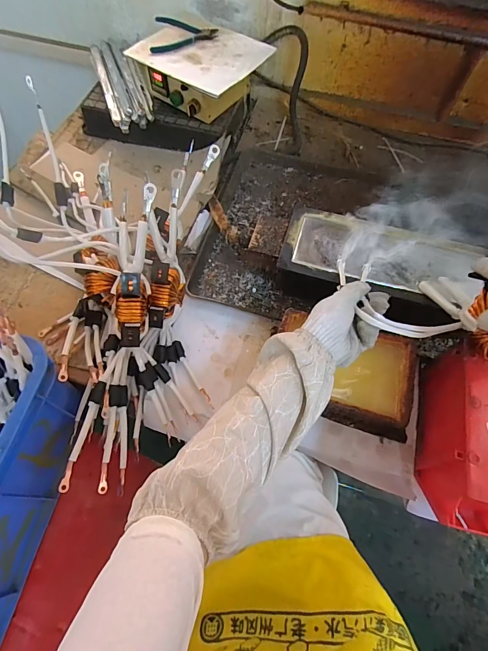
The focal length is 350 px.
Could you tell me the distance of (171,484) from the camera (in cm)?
28.6

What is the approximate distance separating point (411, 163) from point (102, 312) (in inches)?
29.13

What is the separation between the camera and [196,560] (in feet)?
0.86

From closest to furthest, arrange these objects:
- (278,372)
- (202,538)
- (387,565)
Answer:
1. (202,538)
2. (278,372)
3. (387,565)

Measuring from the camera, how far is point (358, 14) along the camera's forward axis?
2.363 feet

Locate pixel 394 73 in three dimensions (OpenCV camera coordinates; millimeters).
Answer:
(336, -561, 786)

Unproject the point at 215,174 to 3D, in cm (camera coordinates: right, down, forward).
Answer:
(-5.6, -29.4, 68.8)

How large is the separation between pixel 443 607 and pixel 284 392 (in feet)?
3.95

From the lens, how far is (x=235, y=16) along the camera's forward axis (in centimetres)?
79.4

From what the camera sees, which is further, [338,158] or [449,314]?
[338,158]

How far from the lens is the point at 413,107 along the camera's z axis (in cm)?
82.5

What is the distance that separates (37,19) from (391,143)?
98.4 cm

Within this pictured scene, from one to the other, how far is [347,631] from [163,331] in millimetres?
442

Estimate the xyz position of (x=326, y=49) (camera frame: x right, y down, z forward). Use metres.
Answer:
(0.184, -0.618, 0.789)

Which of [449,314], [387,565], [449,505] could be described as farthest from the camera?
[387,565]

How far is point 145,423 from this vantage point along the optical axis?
22.03 inches

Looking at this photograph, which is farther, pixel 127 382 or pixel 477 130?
pixel 477 130

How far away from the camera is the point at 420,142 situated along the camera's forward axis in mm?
824

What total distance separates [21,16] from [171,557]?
1.31 meters

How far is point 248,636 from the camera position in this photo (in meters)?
0.40

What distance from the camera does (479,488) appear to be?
15.52 inches

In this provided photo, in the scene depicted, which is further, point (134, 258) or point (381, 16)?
point (381, 16)

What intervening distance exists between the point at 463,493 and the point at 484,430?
0.258ft
